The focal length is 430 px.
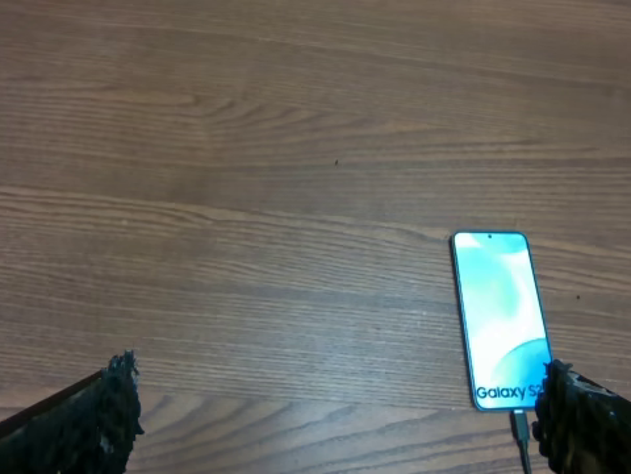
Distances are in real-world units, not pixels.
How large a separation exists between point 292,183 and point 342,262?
91 mm

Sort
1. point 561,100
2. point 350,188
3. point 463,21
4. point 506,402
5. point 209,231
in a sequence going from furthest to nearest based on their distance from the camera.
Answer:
point 463,21
point 561,100
point 350,188
point 209,231
point 506,402

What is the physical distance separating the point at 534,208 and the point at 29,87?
51.4cm

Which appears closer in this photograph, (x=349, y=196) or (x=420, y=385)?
(x=420, y=385)

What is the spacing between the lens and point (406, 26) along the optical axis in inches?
19.97

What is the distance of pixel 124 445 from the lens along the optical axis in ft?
0.311

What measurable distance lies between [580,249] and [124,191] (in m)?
0.438

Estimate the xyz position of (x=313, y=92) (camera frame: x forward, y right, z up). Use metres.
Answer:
(0.456, -0.002, 0.153)

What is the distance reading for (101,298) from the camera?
356 millimetres

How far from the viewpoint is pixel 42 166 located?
0.399 metres

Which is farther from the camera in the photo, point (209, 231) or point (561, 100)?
point (561, 100)

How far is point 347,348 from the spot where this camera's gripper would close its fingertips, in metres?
0.265

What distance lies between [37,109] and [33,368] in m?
0.243

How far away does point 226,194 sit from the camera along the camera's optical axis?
40.1cm

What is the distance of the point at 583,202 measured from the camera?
1.404 feet

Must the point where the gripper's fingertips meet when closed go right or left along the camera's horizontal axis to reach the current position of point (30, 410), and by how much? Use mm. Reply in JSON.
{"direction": "left", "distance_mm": 54}

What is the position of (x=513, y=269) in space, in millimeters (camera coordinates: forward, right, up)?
(383, 183, -30)

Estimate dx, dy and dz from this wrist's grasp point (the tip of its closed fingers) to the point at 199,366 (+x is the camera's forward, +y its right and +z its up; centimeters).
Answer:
(24.5, -9.6, -6.7)

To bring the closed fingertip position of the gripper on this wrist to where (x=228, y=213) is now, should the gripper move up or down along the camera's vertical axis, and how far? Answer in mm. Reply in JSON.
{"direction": "up", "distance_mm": 55}

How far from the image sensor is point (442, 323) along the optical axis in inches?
14.45

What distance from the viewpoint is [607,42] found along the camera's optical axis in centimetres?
52.9

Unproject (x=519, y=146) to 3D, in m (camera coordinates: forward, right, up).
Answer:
(0.449, 0.222, 0.098)

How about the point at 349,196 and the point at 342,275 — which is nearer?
the point at 342,275

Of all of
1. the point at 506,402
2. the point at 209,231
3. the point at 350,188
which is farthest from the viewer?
the point at 350,188

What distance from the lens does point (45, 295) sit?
354 millimetres

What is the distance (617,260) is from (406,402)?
26.1 cm

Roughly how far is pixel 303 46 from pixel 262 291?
285 mm
